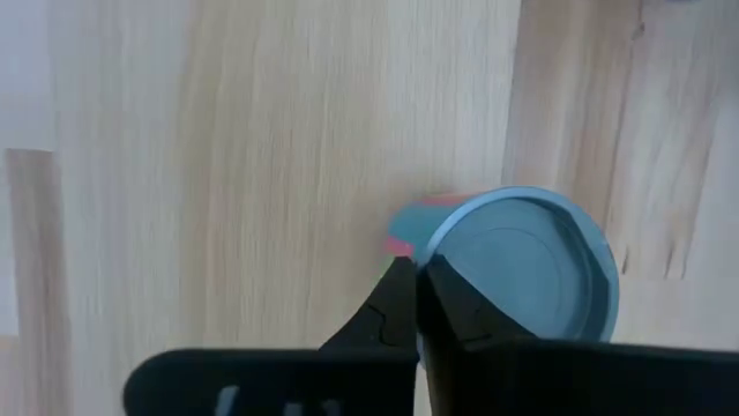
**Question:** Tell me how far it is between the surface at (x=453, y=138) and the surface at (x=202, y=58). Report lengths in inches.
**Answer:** About 4.8 in apart.

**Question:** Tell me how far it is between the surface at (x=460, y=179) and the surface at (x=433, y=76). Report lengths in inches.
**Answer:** About 1.9 in apart.

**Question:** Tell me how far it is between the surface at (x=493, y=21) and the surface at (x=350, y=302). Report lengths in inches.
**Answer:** About 5.8 in apart.

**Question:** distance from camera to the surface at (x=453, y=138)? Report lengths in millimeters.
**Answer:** It's 172 mm away.

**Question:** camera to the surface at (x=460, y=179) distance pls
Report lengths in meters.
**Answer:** Roughly 0.174 m.

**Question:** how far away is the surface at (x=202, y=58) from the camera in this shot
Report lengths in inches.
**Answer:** Around 6.7 in.

